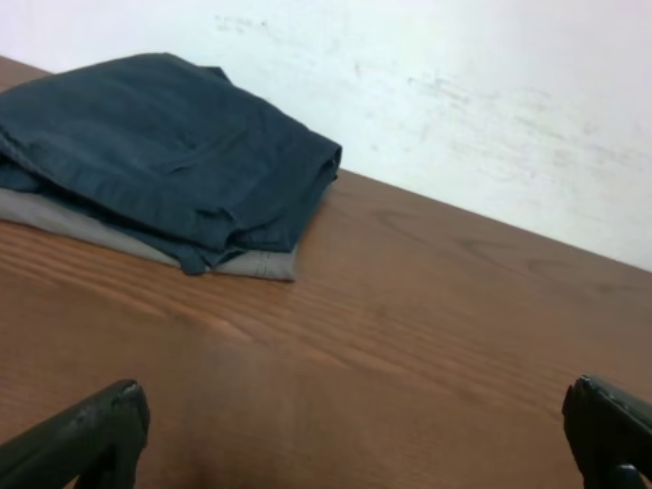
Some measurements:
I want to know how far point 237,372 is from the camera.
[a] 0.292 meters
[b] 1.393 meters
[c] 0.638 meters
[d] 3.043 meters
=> [a] 0.292 meters
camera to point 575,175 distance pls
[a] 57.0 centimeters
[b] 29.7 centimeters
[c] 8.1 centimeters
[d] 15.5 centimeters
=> [a] 57.0 centimeters
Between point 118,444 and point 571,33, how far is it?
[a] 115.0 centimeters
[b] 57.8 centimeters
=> [b] 57.8 centimeters
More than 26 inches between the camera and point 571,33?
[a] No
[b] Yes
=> [a] No
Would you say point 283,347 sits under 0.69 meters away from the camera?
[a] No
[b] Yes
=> [b] Yes
